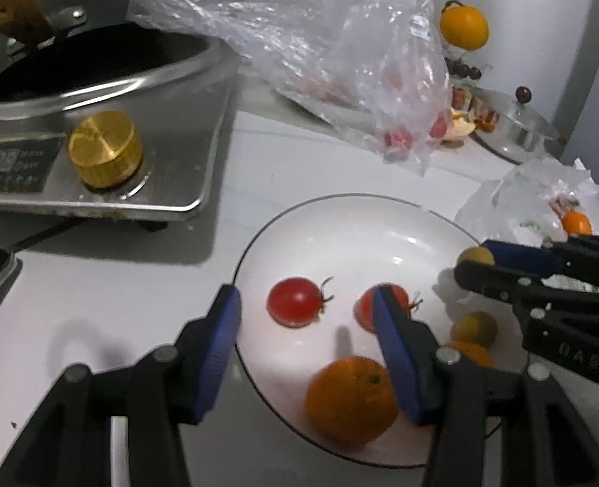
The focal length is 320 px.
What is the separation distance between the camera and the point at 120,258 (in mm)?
192

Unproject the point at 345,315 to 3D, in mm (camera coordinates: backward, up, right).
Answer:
(-181, -42, 27)

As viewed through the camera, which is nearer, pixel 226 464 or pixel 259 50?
pixel 226 464

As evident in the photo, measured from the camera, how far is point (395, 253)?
0.216m

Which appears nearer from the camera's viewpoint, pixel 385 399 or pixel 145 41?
pixel 385 399

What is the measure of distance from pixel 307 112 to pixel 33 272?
13.83 inches

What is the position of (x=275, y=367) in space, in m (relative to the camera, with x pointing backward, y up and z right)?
(-0.145, -0.060, -0.012)

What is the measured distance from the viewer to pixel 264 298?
6.61 inches

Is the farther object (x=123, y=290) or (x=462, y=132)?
(x=462, y=132)

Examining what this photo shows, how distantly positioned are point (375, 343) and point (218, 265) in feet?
0.357

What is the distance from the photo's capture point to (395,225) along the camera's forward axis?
219mm

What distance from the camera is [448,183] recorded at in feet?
1.034

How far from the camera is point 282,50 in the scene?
0.301 meters

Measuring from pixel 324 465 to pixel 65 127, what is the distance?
24.8cm

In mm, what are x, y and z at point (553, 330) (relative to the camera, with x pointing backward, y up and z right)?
(-90, -36, 97)

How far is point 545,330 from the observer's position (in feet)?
0.304

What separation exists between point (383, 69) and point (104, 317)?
1.073 ft

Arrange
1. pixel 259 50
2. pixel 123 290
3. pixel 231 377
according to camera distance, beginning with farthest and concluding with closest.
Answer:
1. pixel 259 50
2. pixel 123 290
3. pixel 231 377

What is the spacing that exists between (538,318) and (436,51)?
340 millimetres

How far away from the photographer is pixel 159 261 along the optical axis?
19.7 centimetres

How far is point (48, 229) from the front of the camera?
0.190 metres

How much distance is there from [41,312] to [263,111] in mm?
331

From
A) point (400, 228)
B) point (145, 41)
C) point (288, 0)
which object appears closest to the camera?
point (400, 228)
